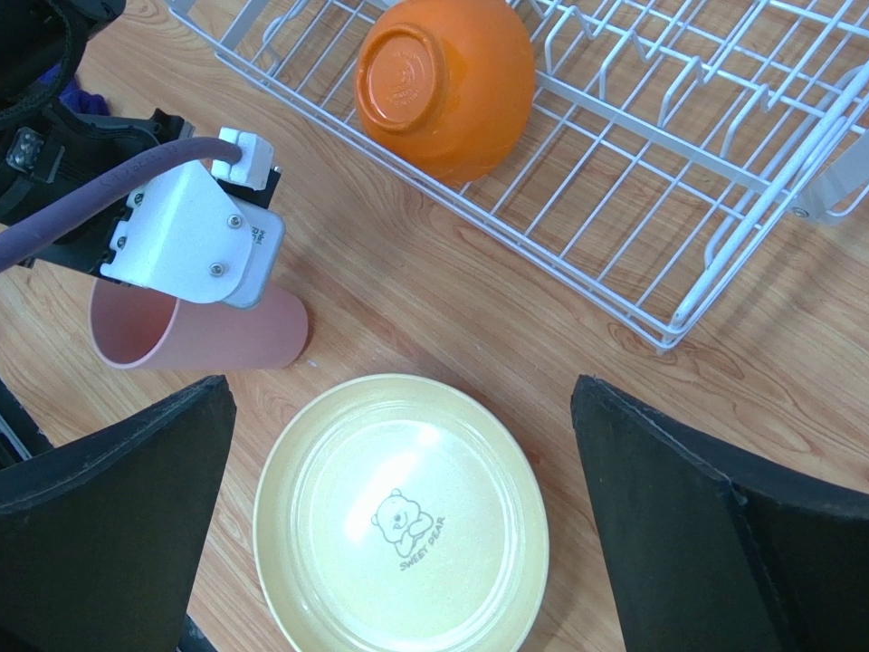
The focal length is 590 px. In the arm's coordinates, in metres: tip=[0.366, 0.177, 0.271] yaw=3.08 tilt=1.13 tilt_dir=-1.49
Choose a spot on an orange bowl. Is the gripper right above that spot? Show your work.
Orange bowl: at (450, 81)
Spot straight below the gripper: (520, 433)
Error right in the image ≈ -0.013 m
Error up in the image ≈ 0.180 m
Image right, in the arm's axes = (cos(yaw), sin(yaw)) = (cos(3.08), sin(3.08)) = (-0.998, 0.062)
Image up, in the arm's axes = (-sin(yaw), cos(yaw)) = (-0.062, -0.998)
Move = error right × image right + error up × image up = -0.013 × (-0.998, 0.062) + 0.180 × (-0.062, -0.998) = (0.002, -0.180) m
New position = tip + move = (0.366, 0.177) + (0.002, -0.180) = (0.368, -0.003) m
Distance to move = √(0.002² + (-0.180)²) = 0.180 m
Lined up (within 0.02 m)? 0.180 ≥ 0.02, so no
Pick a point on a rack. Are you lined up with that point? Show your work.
Rack: at (647, 177)
Spot straight below the gripper: (520, 433)
Error right in the image ≈ 0.093 m
Error up in the image ≈ 0.164 m
Image right, in the arm's axes = (cos(yaw), sin(yaw)) = (cos(3.08), sin(3.08)) = (-0.998, 0.062)
Image up, in the arm's axes = (-sin(yaw), cos(yaw)) = (-0.062, -0.998)
Move = error right × image right + error up × image up = 0.093 × (-0.998, 0.062) + 0.164 × (-0.062, -0.998) = (-0.103, -0.158) m
New position = tip + move = (0.366, 0.177) + (-0.103, -0.158) = (0.263, 0.019) m
Distance to move = √((-0.103)² + (-0.158)²) = 0.189 m
Lined up (within 0.02 m)? 0.189 ≥ 0.02, so no
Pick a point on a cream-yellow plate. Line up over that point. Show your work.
Cream-yellow plate: at (402, 516)
Spot straight below the gripper: (520, 433)
Error right in the image ≈ -0.079 m
Error up in the image ≈ -0.054 m
Image right, in the arm's axes = (cos(yaw), sin(yaw)) = (cos(3.08), sin(3.08)) = (-0.998, 0.062)
Image up, in the arm's axes = (-sin(yaw), cos(yaw)) = (-0.062, -0.998)
Move = error right × image right + error up × image up = -0.079 × (-0.998, 0.062) + (-0.054) × (-0.062, -0.998) = (0.082, 0.049) m
New position = tip + move = (0.366, 0.177) + (0.082, 0.049) = (0.448, 0.226) m
Distance to move = √(0.082² + 0.049²) = 0.096 m
Lined up before the move (within 0.02 m)? 0.096 ≥ 0.02, so no
